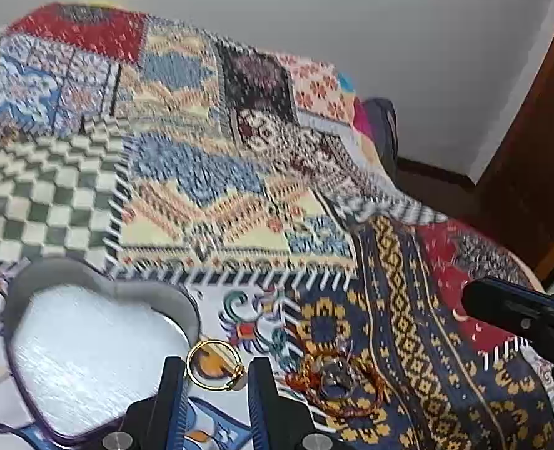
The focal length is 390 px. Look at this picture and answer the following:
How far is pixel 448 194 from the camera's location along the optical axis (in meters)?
2.025

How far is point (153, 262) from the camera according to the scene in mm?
234

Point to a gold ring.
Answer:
(214, 365)

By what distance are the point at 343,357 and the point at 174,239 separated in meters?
0.138

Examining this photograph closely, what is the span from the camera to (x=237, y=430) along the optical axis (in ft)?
0.574

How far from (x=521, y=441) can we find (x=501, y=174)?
210.1cm

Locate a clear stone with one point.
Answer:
(337, 377)

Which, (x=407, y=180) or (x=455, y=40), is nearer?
(x=455, y=40)

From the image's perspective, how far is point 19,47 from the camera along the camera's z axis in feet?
1.443

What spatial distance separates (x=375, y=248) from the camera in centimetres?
30.8

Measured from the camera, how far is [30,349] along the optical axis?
0.146m

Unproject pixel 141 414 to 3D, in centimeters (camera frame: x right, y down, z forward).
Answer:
(-3.2, 4.6, 8.1)

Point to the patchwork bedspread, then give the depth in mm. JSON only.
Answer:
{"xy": [219, 196], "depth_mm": 278}

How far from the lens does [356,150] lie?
69.9 centimetres

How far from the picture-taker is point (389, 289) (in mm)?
291

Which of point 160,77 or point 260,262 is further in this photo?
point 160,77

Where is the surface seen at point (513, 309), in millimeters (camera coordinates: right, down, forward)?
(105, 32, 143)

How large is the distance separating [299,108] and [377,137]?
3.103 ft

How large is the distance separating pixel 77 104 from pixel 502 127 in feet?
7.146

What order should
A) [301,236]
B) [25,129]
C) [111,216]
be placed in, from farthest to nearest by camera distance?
1. [25,129]
2. [301,236]
3. [111,216]

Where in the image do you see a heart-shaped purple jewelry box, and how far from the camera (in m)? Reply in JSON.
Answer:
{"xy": [94, 352], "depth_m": 0.159}
